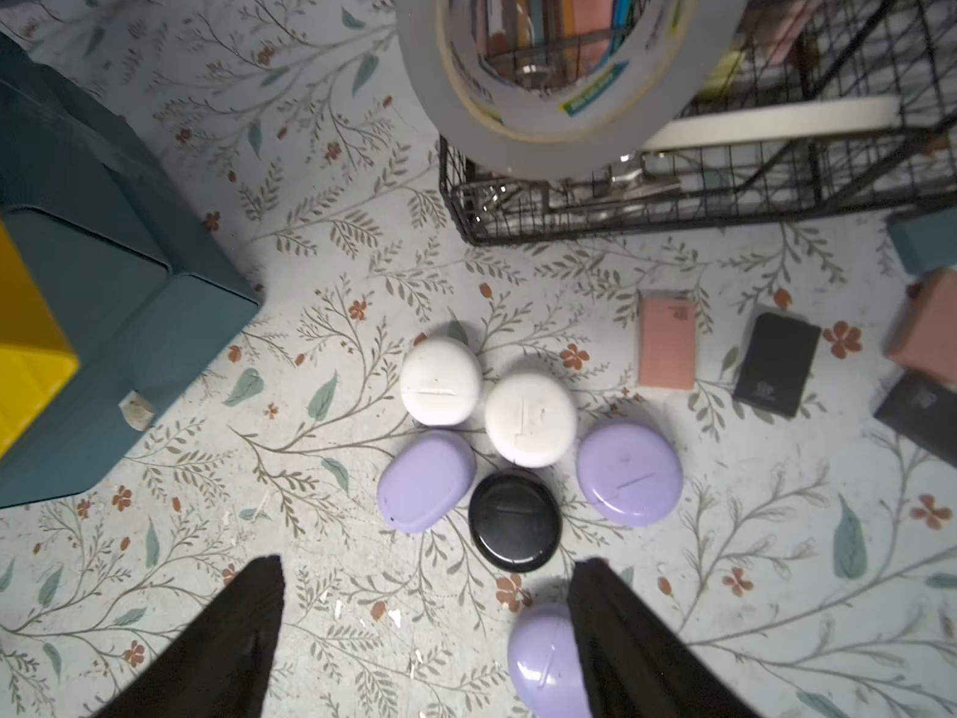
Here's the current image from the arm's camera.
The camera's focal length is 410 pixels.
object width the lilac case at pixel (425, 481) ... 3.9 cm.
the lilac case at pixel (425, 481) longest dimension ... 5.9 cm.
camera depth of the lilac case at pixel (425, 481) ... 21.8 cm.
